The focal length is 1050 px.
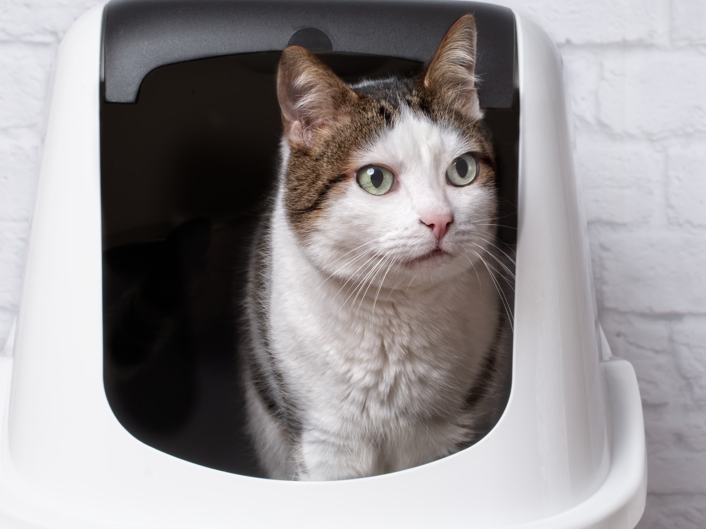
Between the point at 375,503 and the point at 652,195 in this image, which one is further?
the point at 652,195

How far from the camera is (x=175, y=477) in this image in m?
0.73

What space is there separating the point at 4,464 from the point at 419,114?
1.32 feet

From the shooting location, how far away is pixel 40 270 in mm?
797

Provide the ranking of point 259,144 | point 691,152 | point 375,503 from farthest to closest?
point 691,152 > point 259,144 > point 375,503

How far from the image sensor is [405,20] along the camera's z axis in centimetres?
80

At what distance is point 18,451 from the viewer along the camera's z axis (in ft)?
2.57

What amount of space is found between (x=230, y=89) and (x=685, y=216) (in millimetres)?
597

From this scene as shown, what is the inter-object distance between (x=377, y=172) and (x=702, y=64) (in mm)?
583

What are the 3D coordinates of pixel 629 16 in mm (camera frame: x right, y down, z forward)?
(318, -285, 1182)

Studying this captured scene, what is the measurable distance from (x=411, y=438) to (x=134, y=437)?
0.69 ft

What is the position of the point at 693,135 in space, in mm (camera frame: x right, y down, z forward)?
(395, -149, 1184)

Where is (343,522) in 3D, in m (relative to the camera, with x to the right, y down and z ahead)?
(-0.01, 0.18, 0.72)

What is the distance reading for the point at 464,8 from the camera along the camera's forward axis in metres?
0.81

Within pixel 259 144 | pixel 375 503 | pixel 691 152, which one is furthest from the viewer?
pixel 691 152

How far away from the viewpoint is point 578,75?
119cm

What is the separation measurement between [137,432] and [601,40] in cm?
71

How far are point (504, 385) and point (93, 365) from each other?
306mm

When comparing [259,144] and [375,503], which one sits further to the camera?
[259,144]

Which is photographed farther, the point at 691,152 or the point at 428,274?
the point at 691,152

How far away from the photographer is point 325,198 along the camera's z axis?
792 mm

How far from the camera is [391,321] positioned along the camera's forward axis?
81cm

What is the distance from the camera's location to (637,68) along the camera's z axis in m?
1.18
